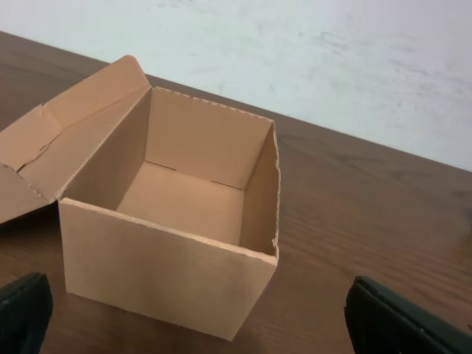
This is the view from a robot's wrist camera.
Distance the end effector must still advance to draw level with the box @ x=151, y=159? I need it in centimetres.
Answer:
29.1
Should the jaws be shifted right to match up with the box @ x=151, y=159?
Answer:
No.
